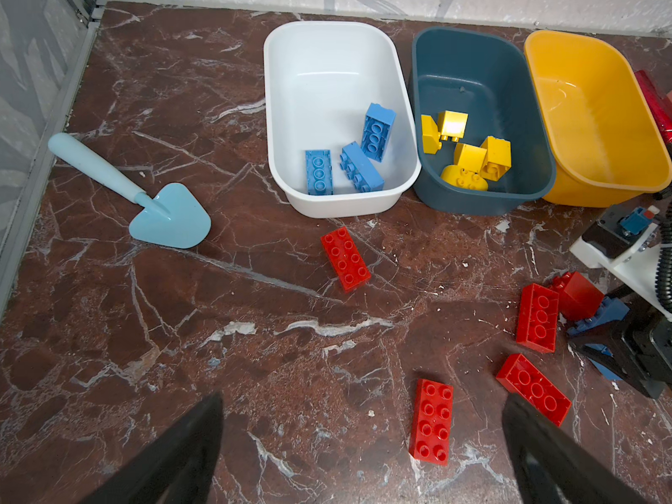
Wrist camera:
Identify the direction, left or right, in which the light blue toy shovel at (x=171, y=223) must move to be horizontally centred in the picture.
Right
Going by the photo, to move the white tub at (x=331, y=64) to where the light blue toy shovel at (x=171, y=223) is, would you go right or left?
Left
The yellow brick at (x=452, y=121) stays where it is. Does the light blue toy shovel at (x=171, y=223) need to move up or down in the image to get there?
Up
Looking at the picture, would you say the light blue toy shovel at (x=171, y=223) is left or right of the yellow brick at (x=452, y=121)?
Left
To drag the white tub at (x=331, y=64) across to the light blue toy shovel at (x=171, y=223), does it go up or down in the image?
Down
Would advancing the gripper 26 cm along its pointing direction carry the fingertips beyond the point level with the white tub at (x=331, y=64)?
No
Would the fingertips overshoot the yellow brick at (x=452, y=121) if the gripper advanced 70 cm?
Yes
